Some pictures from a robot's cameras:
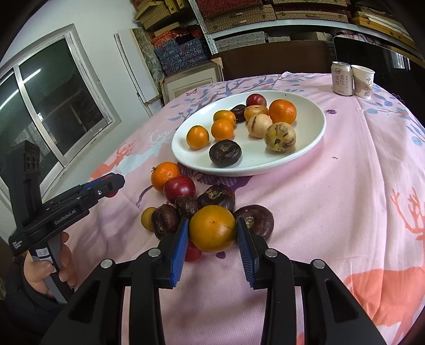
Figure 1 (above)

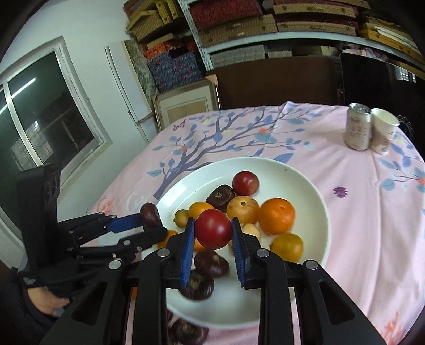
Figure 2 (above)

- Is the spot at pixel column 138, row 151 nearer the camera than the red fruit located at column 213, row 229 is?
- no
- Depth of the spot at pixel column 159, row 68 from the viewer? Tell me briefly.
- Approximately 1.190 metres.
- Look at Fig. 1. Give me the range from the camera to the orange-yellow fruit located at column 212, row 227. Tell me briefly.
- 0.111 metres or so.
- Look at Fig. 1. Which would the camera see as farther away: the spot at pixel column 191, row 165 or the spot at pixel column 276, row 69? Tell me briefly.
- the spot at pixel column 276, row 69
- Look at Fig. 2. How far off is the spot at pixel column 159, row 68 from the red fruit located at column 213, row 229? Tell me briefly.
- About 1.606 metres.
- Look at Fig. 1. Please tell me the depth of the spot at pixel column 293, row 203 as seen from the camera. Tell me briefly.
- Roughly 0.155 metres.
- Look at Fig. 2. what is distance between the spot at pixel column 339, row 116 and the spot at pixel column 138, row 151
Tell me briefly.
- About 1.468 metres.
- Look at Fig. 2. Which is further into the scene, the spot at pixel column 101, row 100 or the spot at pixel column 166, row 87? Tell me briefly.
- The spot at pixel column 166, row 87, by depth.
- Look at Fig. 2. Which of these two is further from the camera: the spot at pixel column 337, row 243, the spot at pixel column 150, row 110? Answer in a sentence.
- The farther one is the spot at pixel column 150, row 110.
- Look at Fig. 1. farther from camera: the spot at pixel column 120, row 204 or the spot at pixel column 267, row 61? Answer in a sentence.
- The spot at pixel column 267, row 61 is the more distant one.
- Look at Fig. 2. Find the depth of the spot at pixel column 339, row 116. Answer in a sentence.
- Its depth is about 0.343 metres.
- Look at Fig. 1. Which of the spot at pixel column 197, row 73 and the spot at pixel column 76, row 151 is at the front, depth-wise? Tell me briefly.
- The spot at pixel column 76, row 151, it seems.
